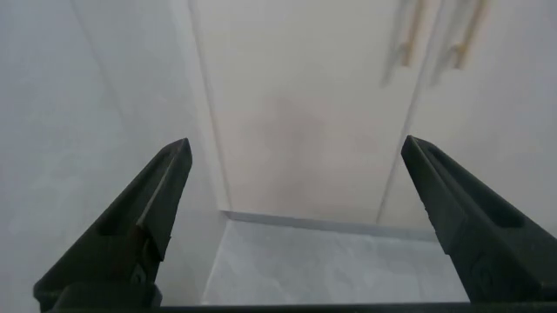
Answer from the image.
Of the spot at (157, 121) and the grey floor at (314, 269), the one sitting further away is the grey floor at (314, 269).
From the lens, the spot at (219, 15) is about 0.461 m away.
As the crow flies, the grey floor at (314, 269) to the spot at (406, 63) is 0.580 m.
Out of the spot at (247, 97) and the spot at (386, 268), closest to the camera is the spot at (247, 97).
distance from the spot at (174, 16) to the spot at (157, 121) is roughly 0.179 m
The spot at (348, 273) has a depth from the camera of 0.782 m.
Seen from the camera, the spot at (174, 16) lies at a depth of 0.476 m.
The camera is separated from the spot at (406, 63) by 0.459 m.
